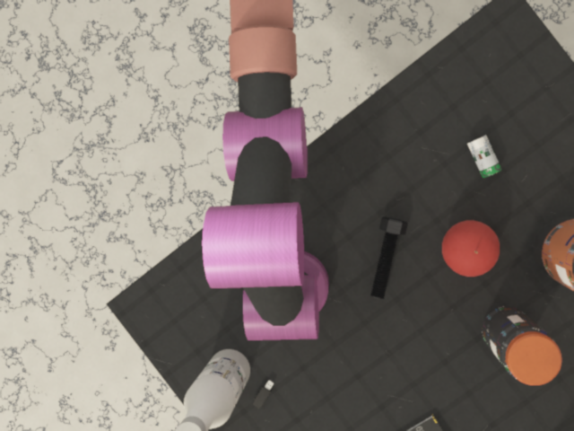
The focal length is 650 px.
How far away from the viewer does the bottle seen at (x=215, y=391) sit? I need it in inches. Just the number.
30.5
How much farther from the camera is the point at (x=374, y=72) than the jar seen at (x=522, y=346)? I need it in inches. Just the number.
34.3
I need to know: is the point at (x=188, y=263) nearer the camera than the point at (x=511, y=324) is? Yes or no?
no
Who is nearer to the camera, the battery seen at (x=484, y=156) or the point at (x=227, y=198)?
battery seen at (x=484, y=156)
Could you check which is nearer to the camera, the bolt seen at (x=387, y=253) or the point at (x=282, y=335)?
point at (x=282, y=335)
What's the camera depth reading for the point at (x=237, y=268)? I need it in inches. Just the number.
21.5
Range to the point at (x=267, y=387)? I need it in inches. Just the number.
36.0
